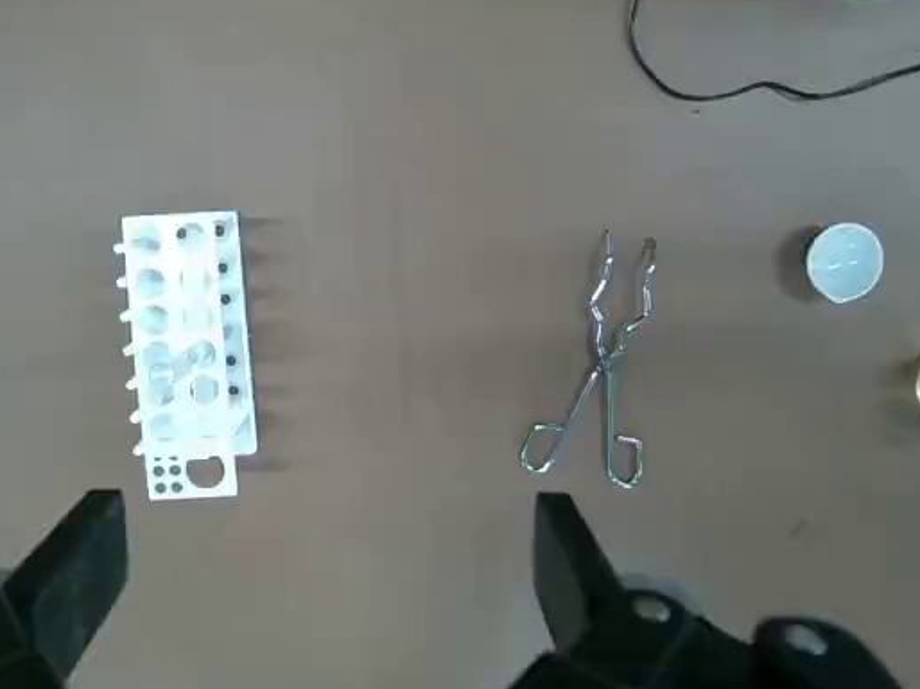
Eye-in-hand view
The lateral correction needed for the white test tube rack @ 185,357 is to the left.
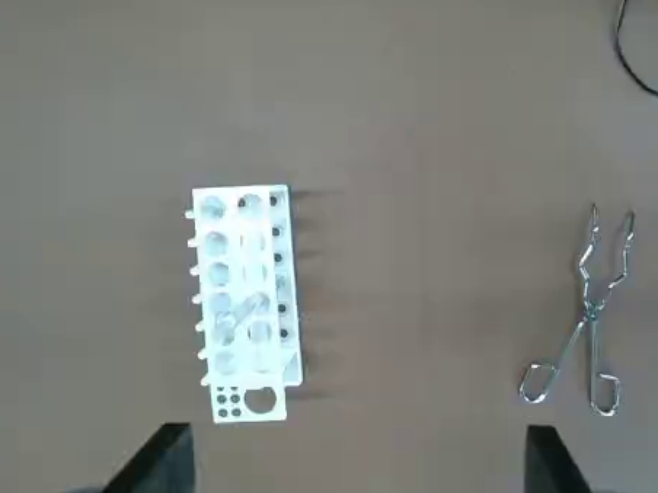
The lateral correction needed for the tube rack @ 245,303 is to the left.
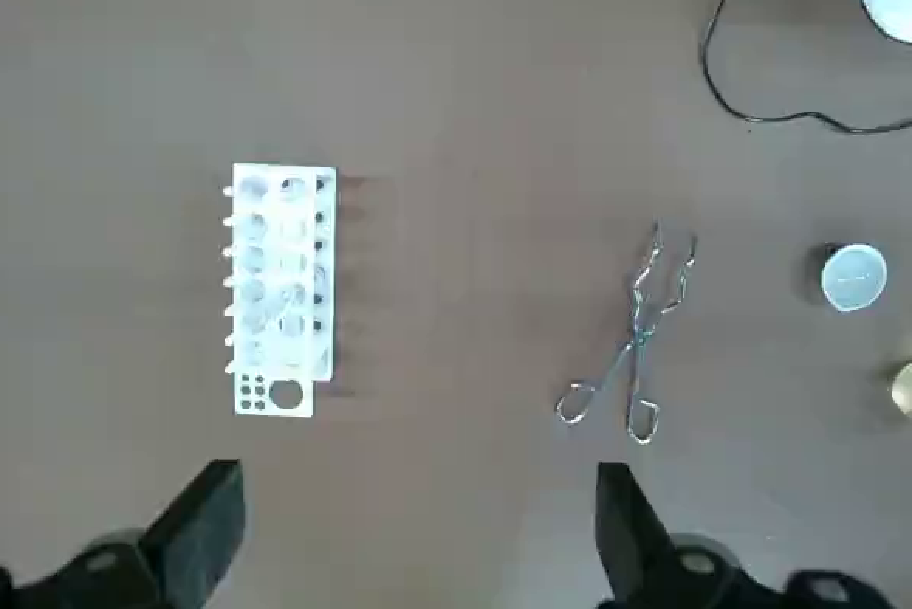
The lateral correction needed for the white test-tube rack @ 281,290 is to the left.
